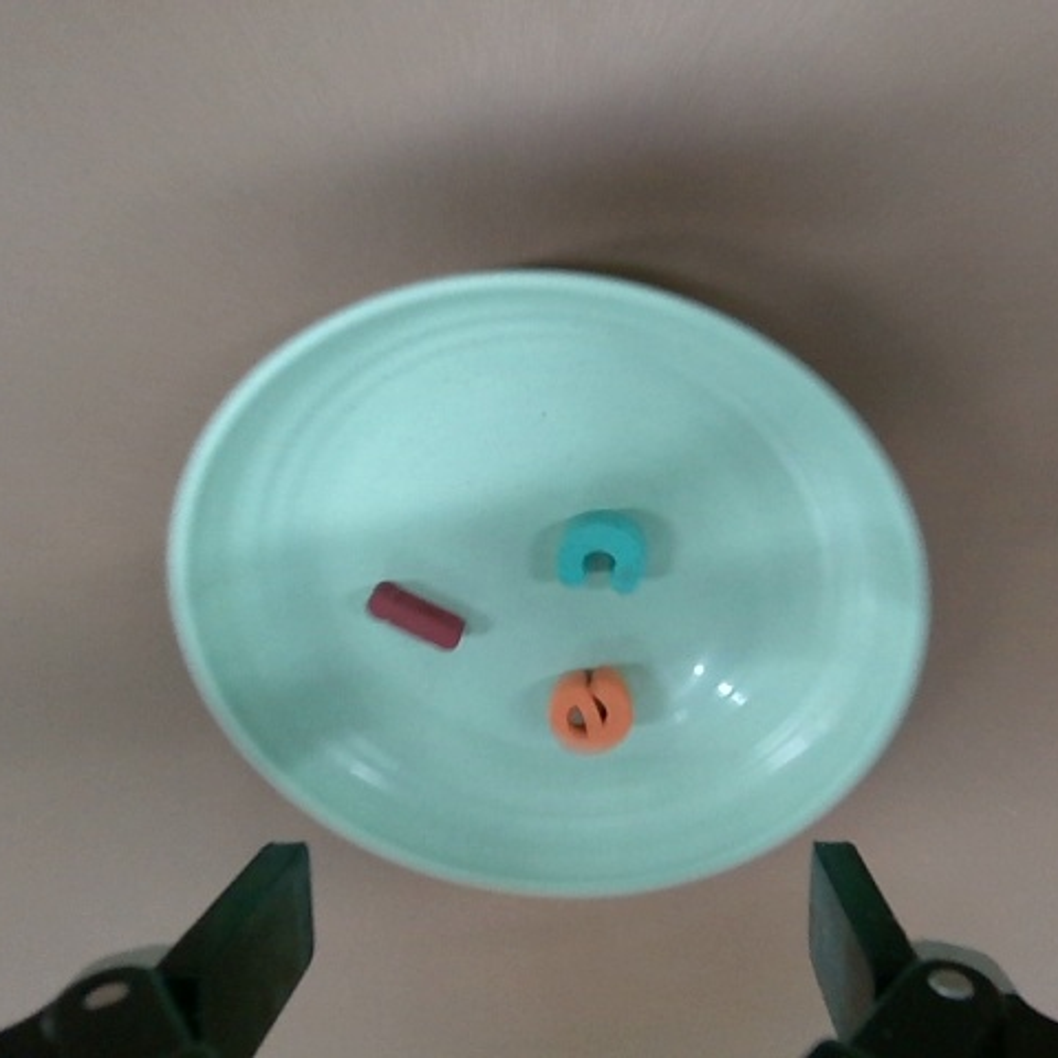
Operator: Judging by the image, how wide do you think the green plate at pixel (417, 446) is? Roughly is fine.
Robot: 20 centimetres
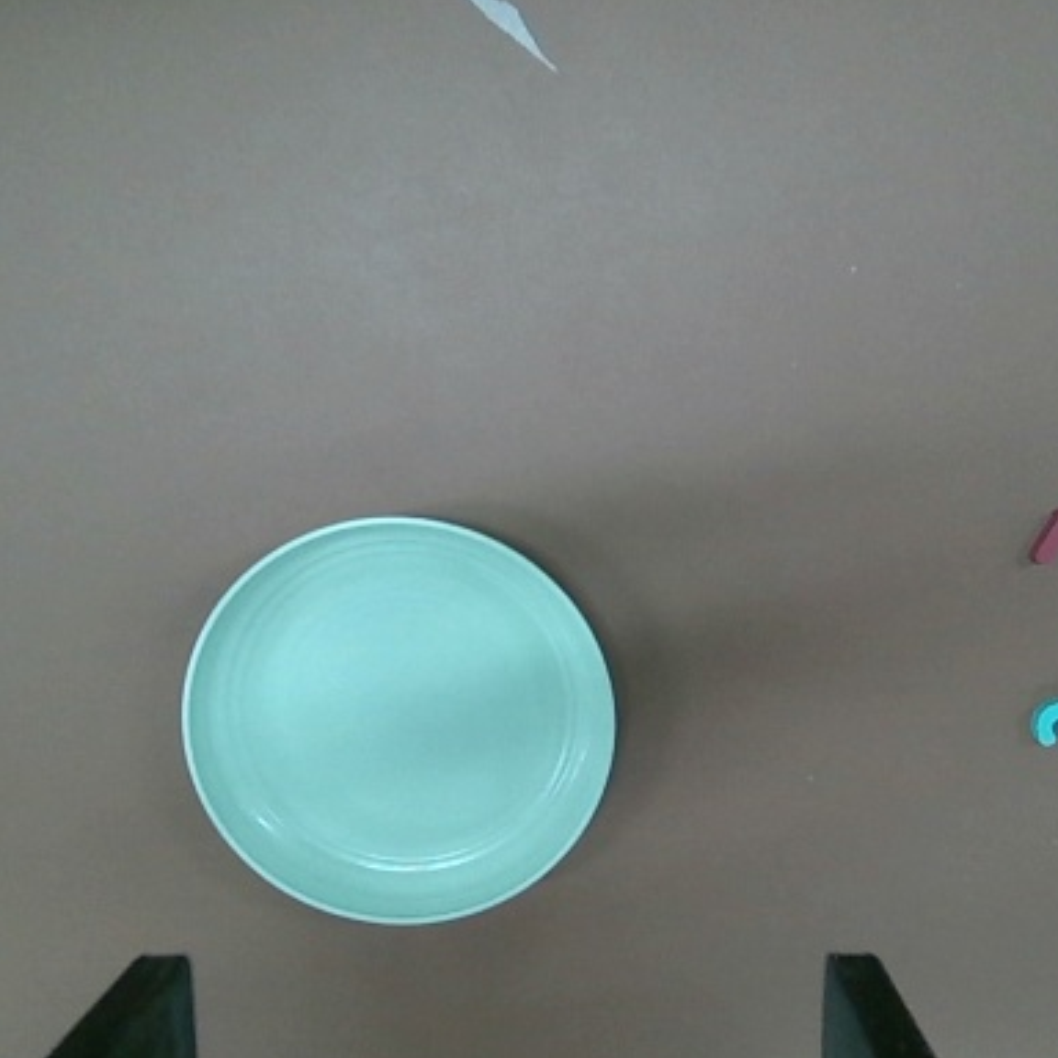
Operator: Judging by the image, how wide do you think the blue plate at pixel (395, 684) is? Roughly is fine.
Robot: 20 centimetres
